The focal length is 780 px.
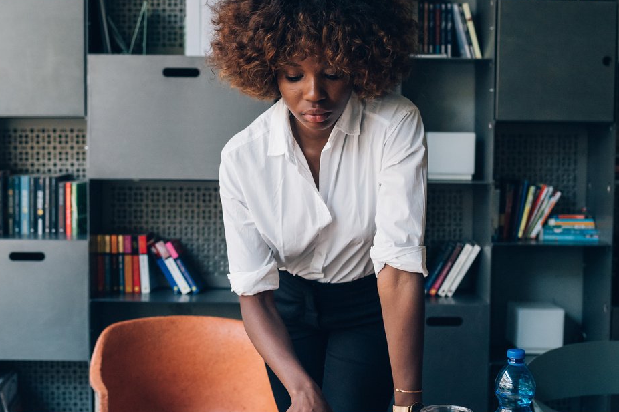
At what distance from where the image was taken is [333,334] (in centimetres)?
179

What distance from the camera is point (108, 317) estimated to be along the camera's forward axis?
3157 mm

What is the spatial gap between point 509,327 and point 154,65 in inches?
69.0

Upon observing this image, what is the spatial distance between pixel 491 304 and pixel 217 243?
3.68ft

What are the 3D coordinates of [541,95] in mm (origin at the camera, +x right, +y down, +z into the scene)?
(844, -402, 2921)

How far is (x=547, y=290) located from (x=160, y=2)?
1994mm

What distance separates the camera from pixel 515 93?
115 inches

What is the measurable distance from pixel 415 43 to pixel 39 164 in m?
2.04

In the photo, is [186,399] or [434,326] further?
[434,326]

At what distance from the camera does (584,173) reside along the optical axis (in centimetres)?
331

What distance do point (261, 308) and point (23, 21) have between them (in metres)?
1.78

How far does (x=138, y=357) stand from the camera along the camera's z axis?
5.94 feet

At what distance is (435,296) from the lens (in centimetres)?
303

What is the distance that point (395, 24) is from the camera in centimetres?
158

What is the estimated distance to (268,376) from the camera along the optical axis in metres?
1.77

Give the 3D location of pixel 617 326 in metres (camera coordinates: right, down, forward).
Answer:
(1.15, 0.45, 3.03)

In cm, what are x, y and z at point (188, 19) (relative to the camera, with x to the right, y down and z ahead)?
(-45, -69, 288)

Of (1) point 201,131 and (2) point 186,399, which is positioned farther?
(1) point 201,131

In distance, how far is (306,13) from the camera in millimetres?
1473

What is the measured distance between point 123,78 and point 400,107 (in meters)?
1.50

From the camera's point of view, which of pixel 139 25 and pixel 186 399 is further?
pixel 139 25
